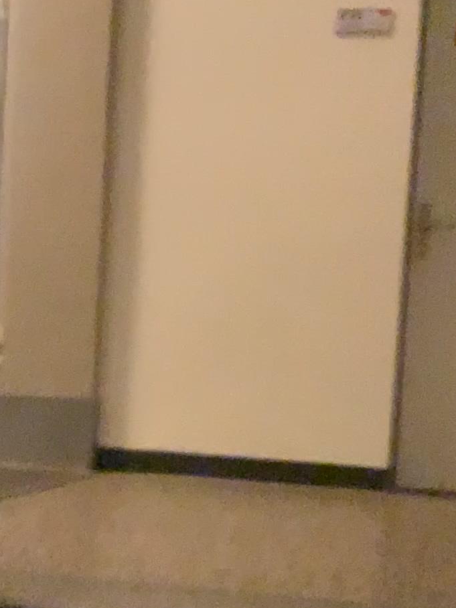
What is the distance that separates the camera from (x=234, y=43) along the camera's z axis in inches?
167

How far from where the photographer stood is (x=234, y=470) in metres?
4.16

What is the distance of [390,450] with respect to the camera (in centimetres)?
409

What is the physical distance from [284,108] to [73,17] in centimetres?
88

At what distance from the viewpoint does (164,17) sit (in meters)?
4.31

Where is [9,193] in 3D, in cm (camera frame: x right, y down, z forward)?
(-85, -42, 425)

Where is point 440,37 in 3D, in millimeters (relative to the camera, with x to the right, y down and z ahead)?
(809, -1005, 4237)

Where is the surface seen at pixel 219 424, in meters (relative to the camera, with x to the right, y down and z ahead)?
(-0.03, 0.46, 4.14)

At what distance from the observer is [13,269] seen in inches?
166

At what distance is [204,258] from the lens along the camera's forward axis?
13.8ft

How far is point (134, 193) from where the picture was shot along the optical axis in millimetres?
4268

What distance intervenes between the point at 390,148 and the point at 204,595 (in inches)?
100

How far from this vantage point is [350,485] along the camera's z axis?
4083 mm

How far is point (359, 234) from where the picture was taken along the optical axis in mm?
4126
